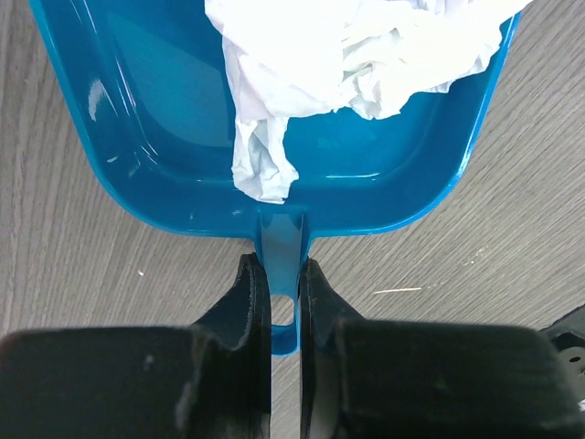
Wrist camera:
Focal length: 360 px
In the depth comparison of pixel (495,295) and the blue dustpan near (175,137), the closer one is the blue dustpan near (175,137).
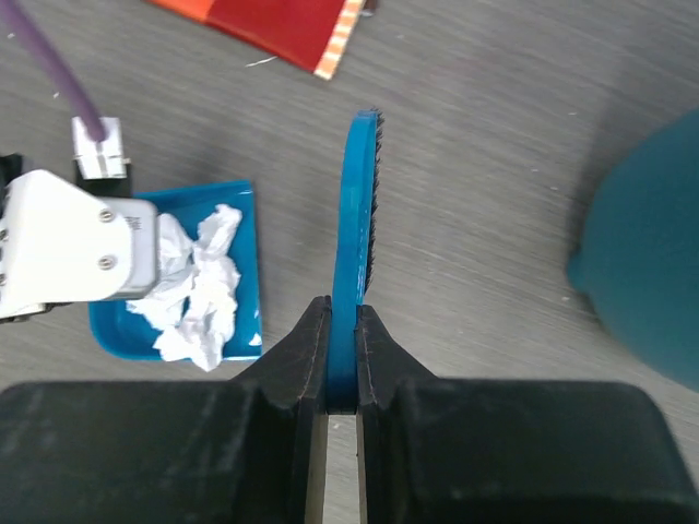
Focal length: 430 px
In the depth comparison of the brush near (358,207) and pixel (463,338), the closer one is the brush near (358,207).
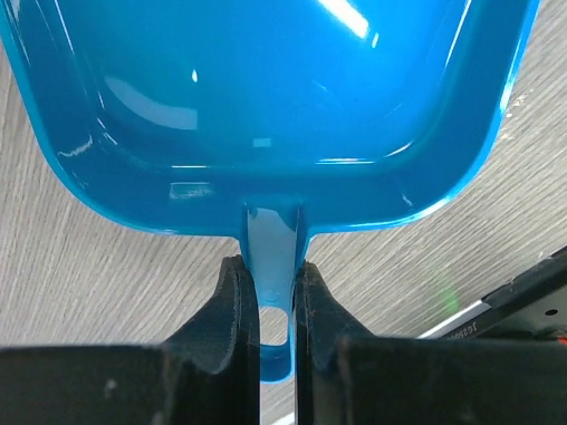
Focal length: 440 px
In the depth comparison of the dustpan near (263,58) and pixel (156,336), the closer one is the dustpan near (263,58).
